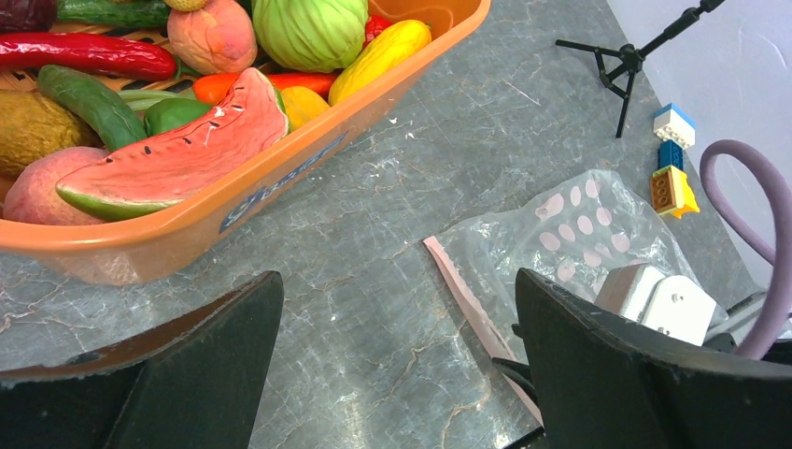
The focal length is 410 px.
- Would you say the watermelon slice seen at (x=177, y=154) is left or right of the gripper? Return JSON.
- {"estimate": "left"}
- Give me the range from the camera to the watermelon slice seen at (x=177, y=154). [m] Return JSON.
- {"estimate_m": 0.229}
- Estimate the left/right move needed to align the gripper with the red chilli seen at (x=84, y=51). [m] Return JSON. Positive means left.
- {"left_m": 0.222}
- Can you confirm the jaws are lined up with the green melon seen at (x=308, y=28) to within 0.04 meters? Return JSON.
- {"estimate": false}
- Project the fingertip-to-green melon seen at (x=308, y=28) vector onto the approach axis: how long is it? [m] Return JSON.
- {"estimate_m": 0.228}
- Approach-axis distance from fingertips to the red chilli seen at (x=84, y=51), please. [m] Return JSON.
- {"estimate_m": 0.196}
